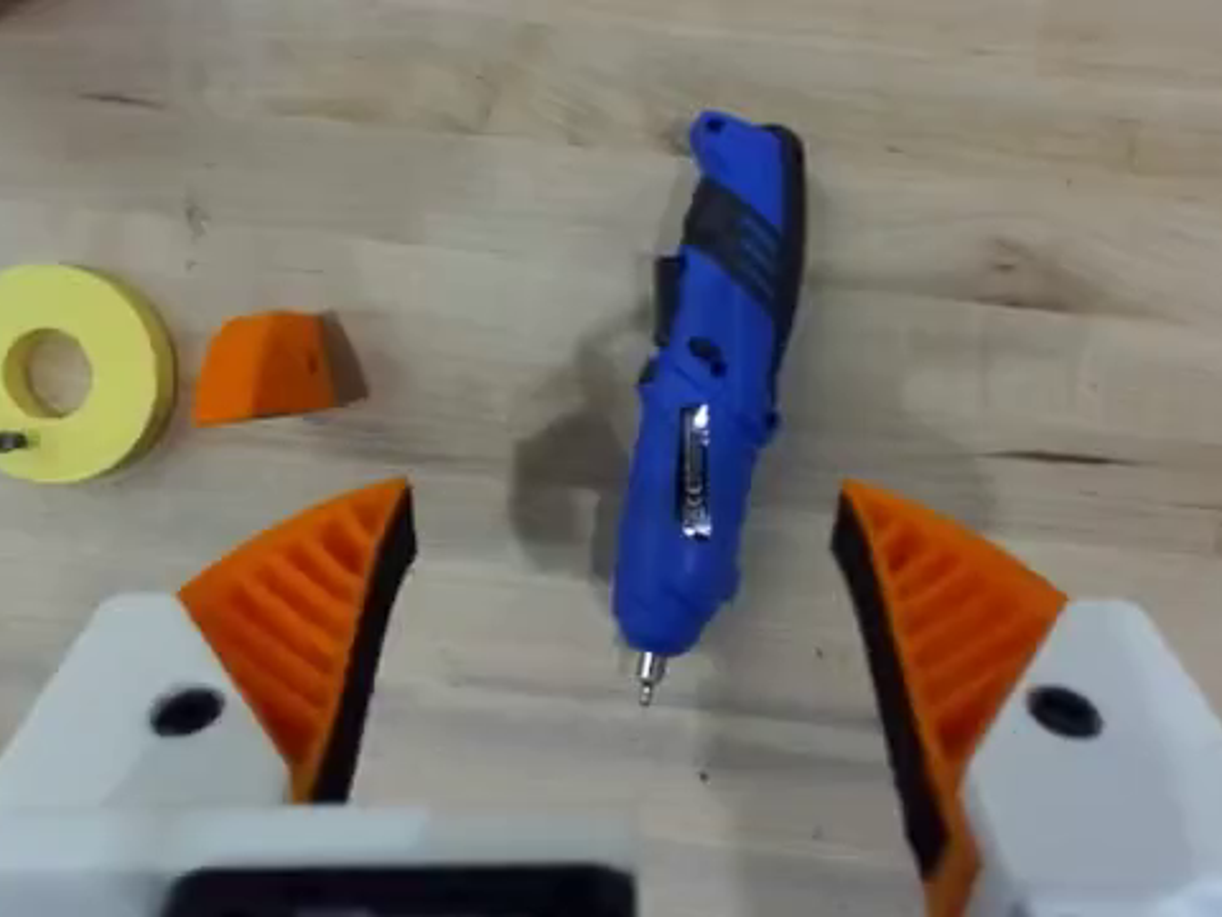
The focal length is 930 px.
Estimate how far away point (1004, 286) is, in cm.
38.3
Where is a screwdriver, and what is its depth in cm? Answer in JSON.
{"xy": [701, 396], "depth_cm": 34.7}
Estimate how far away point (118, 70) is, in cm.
38.3
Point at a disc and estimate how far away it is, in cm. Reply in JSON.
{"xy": [54, 373], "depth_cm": 39.2}
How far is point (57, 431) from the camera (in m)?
0.380
